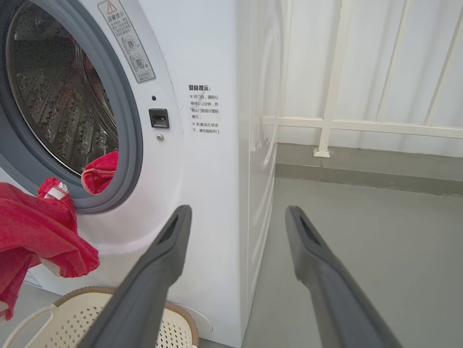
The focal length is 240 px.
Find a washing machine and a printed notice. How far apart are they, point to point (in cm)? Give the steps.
Washing machine: at (69, 80), depth: about 61.6 cm
Printed notice: at (204, 100), depth: about 22.4 cm
Difference in the image plane: about 45.4 cm
Depth difference = 61.6 - 22.4 = 39.2 cm
Straight-line distance = sqrt(difference in the image plane^2 + depth difference^2) = sqrt(45.4^2 + 39.2^2) = 60.0 cm
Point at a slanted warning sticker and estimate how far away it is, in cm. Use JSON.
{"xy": [135, 56], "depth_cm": 23.8}
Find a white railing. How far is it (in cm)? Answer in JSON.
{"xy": [422, 129], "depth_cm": 95.7}
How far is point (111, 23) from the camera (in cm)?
22.8
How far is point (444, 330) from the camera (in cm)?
48.9
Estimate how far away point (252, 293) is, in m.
0.51
